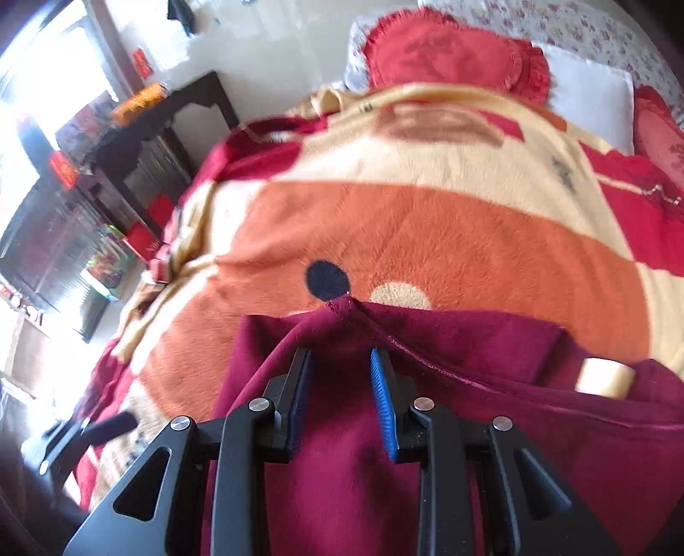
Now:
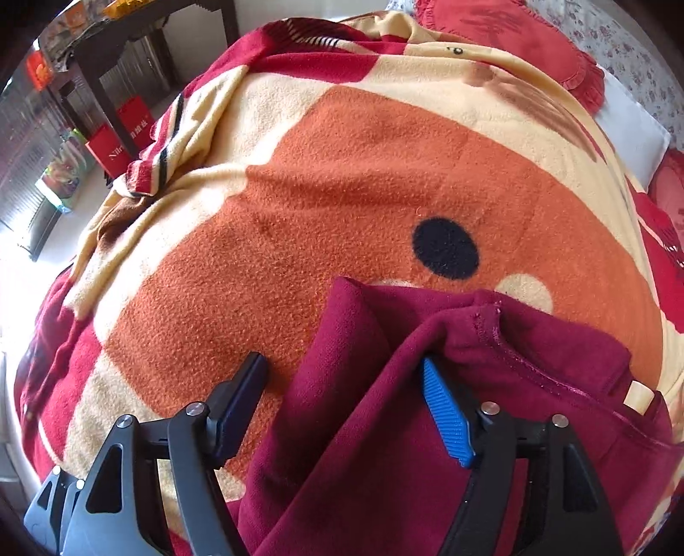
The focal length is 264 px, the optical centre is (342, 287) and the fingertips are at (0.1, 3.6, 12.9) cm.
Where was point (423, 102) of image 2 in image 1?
[323, 174]
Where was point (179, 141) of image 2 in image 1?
[180, 243]
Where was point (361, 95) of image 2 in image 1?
[281, 185]
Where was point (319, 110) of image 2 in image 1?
[255, 206]
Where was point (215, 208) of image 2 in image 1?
[200, 286]
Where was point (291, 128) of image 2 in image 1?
[240, 224]
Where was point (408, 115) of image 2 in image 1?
[307, 191]
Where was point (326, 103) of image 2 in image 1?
[259, 200]
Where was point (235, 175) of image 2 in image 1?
[211, 263]
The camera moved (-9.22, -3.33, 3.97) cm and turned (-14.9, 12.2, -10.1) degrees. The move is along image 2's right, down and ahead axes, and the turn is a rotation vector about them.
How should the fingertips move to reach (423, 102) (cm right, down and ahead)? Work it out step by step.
Match in image 1: (323, 174)
Lens distortion: too large to triangulate
Depth by eye: about 14.0 cm
Right of the camera: about 5.5 cm
Down from the camera: about -12.5 cm
From the fingertips = (right, down, depth) - fingertips = (5.5, -12.5, 14.0) - (0.1, 3.6, 12.9) = (5.4, -16.1, 1.1) cm
Between the fingers? no
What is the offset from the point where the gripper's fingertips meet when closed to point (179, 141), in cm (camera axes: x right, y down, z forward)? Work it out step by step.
Match in image 1: (180, 243)
Lens distortion: significant, but it mostly cancels in the depth
Corrected for the turn = (180, 243) rotated by (14.9, -12.2, 10.1) degrees = (85, 107)
Parallax in x = 85 - 179 = -94 px
Pixels from centre = 85 - 342 = -257 px
Depth = (focal length * move right - pixels from centre * move ahead) / parallax = (264 * (-9.22) - (-257) * 3.97) / (-94) = (-2434.08 - (-1020.29)) / (-94) = -1413.79 / (-94) = 15.0 cm
Right of the camera: about -12.5 cm
Down from the camera: about -11.2 cm
From the fingertips = (right, down, depth) - fingertips = (-12.5, -11.2, 15.0) - (0.1, 3.6, 12.9) = (-12.6, -14.8, 2.1) cm
Between the fingers? no
